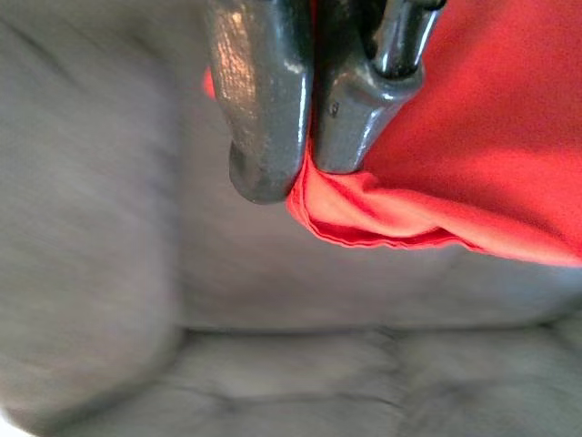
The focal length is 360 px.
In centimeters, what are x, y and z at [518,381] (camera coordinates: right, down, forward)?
(53.4, 39.3, 85.4)

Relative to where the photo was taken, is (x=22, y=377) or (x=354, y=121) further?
(x=22, y=377)

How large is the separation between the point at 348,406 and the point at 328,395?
50 mm

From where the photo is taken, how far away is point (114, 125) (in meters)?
0.307

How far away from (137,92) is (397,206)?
12.16 inches

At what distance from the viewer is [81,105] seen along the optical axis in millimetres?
282

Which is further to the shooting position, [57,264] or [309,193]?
[57,264]

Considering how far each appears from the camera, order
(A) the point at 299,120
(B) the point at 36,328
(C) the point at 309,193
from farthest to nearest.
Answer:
1. (B) the point at 36,328
2. (C) the point at 309,193
3. (A) the point at 299,120

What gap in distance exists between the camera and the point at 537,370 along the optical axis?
87.1cm

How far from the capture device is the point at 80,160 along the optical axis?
0.298 metres

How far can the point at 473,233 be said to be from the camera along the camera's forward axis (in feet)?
0.292

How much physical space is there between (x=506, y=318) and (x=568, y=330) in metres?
0.226

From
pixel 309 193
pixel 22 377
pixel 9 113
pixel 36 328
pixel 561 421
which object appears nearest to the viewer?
pixel 309 193

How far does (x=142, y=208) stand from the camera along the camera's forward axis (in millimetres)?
387

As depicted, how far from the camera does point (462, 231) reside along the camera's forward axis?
0.088 metres

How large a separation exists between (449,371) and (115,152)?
0.850 metres

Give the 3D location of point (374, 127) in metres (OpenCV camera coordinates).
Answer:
(0.015, -0.016, 0.066)

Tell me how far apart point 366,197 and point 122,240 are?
36.8 centimetres

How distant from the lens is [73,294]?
0.394 m

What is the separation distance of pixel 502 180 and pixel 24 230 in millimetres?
365

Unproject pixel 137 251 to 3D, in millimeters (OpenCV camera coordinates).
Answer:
(-183, 41, 420)

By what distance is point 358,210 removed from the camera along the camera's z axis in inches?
3.26

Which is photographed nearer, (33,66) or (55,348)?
(33,66)
